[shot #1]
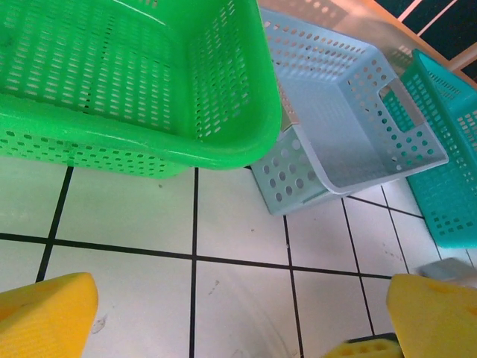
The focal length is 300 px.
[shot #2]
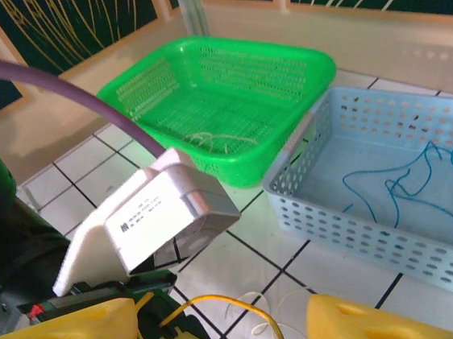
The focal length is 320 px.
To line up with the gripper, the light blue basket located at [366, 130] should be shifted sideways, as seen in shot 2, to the left.
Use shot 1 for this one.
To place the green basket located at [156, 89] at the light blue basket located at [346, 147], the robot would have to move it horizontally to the right in the image.
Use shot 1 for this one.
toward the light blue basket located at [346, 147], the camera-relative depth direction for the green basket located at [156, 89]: farther
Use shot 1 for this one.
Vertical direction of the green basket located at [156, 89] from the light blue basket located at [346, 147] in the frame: up
